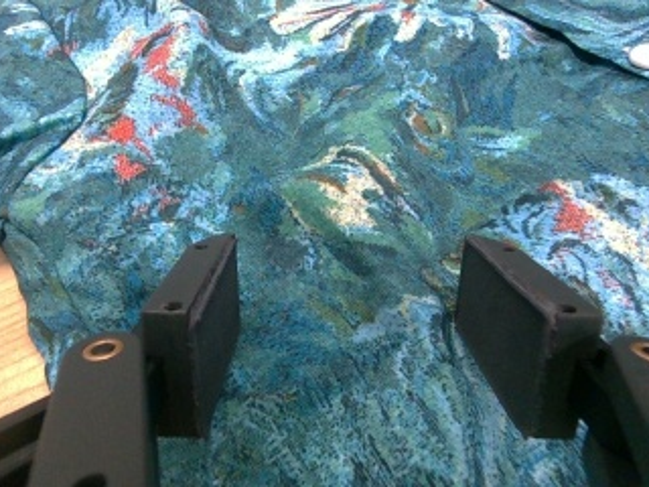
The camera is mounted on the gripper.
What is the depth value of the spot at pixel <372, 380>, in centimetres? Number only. 10.2
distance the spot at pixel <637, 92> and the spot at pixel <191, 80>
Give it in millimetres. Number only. 149
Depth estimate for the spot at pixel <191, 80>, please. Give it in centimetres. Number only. 14.3
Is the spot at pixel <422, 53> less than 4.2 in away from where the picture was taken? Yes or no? No.
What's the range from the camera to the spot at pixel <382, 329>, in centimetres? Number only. 10.8
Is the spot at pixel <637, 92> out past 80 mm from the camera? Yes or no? Yes.
